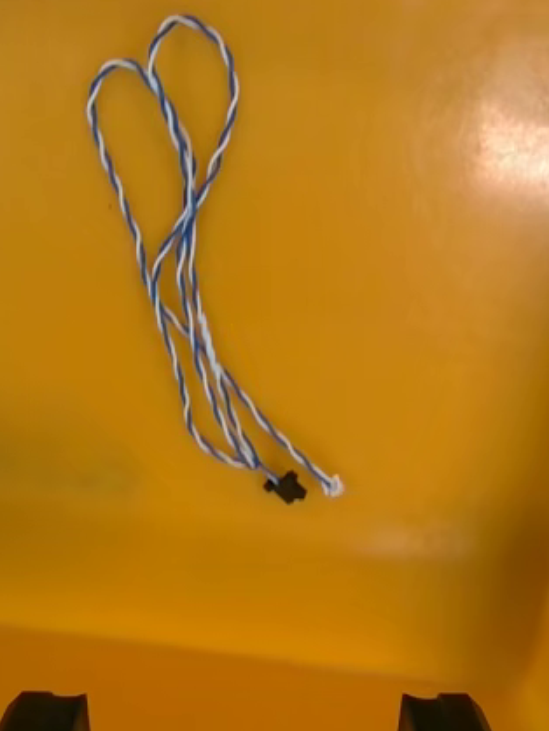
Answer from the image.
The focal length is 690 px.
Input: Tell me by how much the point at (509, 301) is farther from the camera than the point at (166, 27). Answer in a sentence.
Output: My estimate is 3.0 centimeters.
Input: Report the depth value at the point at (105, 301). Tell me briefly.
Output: 21.2 centimeters.
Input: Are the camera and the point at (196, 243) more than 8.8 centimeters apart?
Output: Yes
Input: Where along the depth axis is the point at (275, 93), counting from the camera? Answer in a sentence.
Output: It's about 20.0 centimeters away.
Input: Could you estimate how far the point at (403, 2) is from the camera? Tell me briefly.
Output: Somewhere near 19.6 centimeters.
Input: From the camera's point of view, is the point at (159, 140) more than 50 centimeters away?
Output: No
